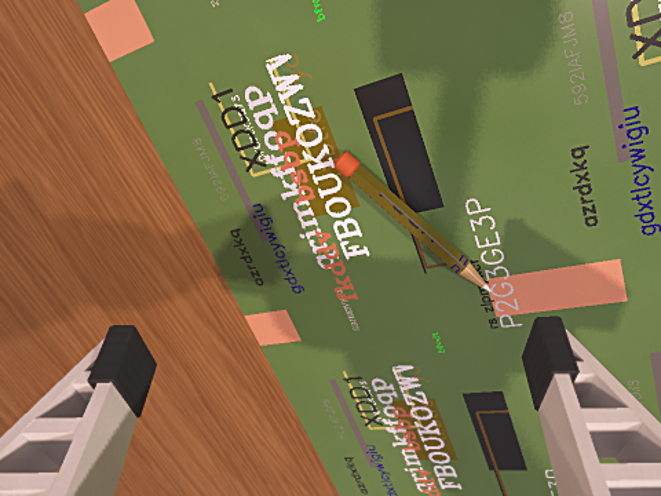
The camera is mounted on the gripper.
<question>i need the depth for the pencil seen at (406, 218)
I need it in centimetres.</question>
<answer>The pencil seen at (406, 218) sits about 21.3 centimetres away.</answer>
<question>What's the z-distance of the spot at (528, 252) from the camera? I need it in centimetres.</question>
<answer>Estimated at 21.0 centimetres.</answer>
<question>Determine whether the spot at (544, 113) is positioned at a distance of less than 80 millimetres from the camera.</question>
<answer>no</answer>
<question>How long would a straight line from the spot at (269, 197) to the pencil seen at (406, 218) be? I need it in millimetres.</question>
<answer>67 millimetres or so.</answer>
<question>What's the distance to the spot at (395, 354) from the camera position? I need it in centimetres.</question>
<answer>I'd say 26.2 centimetres.</answer>
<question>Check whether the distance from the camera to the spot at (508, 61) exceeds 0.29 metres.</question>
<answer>no</answer>
